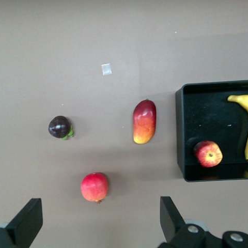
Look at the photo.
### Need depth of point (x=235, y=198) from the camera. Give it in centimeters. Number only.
61.0

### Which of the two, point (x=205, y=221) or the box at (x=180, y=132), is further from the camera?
point (x=205, y=221)

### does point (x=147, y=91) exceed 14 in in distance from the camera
Yep.

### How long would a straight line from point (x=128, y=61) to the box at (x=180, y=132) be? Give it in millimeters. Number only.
242

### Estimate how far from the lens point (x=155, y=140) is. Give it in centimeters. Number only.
58.9

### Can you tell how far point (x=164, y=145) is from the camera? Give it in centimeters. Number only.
59.1

